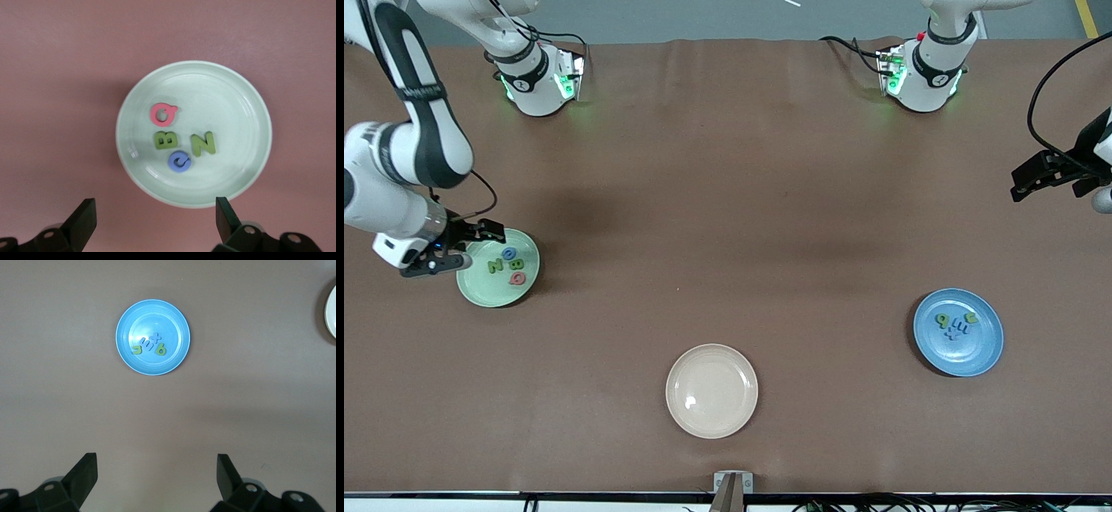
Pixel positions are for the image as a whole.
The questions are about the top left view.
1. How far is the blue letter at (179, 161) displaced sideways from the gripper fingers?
Approximately 3cm right.
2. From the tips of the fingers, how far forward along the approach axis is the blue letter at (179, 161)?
About 12cm.
